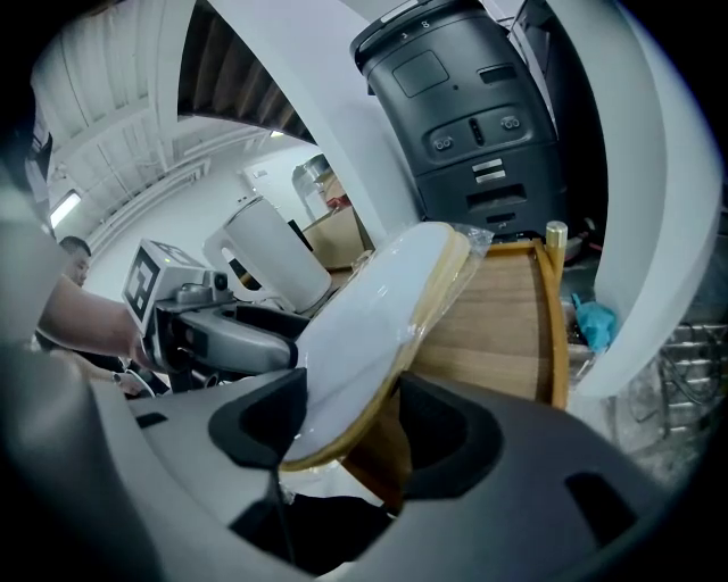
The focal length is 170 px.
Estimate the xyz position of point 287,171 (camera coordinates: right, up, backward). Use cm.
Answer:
(-138.6, 240.2, -293.7)

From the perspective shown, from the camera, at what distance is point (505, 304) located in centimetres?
14.3

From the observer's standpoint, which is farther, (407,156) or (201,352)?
(407,156)

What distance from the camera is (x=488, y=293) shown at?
16.4cm

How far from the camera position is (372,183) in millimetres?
643

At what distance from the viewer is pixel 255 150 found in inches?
97.99

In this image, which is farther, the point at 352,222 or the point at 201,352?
the point at 352,222

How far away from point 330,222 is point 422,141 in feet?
1.755

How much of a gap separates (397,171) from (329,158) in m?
0.386

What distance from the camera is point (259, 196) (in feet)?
1.006

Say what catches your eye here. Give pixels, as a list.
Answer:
- slippers (375, 306)

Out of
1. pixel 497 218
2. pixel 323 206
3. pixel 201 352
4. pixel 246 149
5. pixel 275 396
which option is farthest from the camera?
pixel 246 149

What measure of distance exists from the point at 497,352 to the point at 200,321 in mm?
235

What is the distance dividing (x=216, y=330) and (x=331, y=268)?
38.8 centimetres

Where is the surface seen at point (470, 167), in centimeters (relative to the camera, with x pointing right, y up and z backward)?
(38.1, 40.7, -43.8)

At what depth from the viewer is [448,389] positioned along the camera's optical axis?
62 millimetres

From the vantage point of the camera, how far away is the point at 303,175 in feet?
5.305

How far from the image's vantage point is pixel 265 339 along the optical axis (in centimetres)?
9.9
